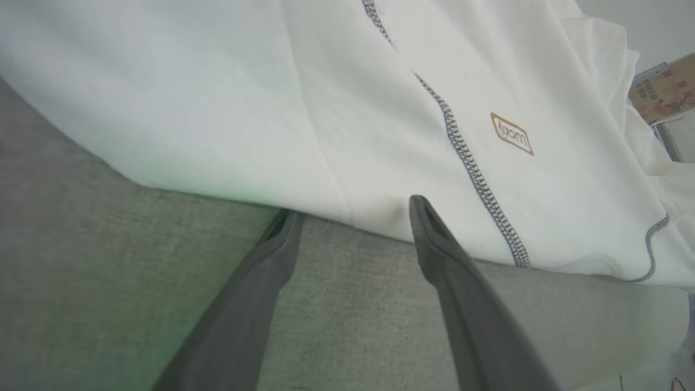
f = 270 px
The spot at [178, 82] lies at roughly 9 cm from the camera.
The distance from the camera to the spot at [140, 132] is 8 cm.
Between the spot at [429, 106] and the spot at [242, 214], the one that lies farther from the camera is the spot at [429, 106].
